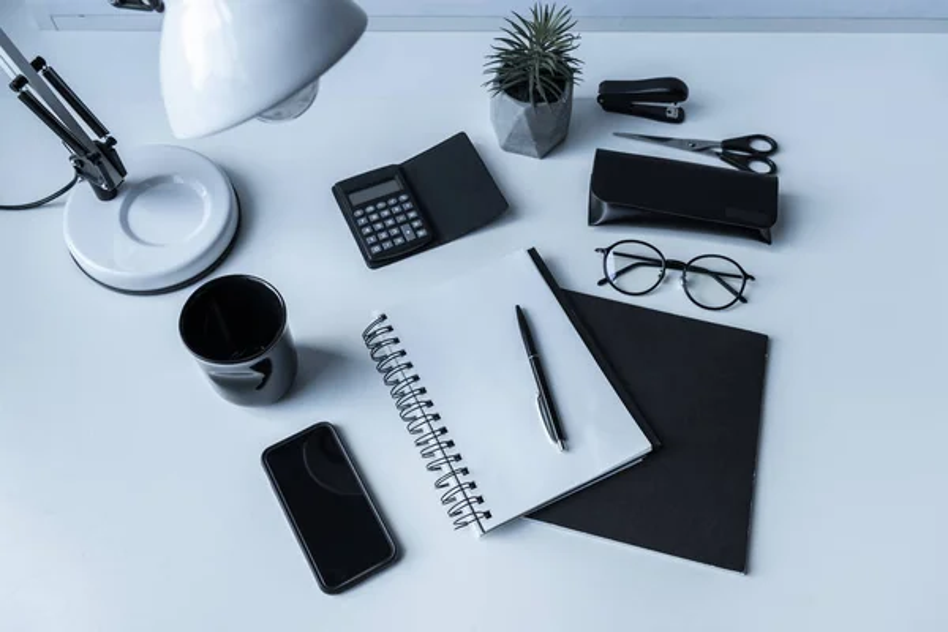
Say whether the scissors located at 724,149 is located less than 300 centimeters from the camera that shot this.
Yes

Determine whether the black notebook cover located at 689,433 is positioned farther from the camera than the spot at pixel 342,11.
Yes

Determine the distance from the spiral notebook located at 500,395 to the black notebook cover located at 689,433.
I'd say 16.9 centimeters.

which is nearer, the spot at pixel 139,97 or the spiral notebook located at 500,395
The nearer one is the spiral notebook located at 500,395.

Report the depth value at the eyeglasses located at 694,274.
I'd say 124.9 centimeters.

